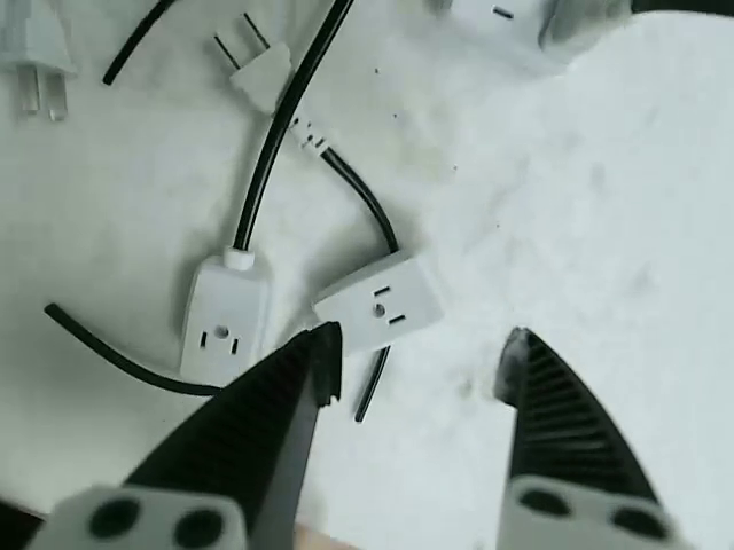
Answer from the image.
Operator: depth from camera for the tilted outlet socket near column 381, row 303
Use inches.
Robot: about 7.2 in
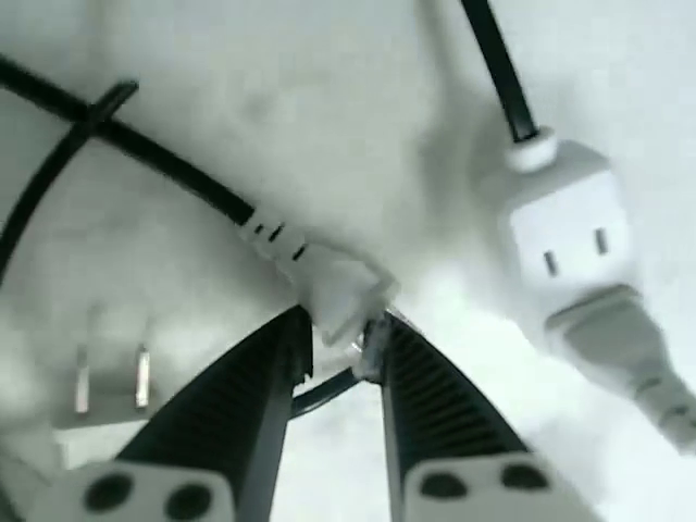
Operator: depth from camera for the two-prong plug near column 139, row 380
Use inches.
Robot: about 5.0 in
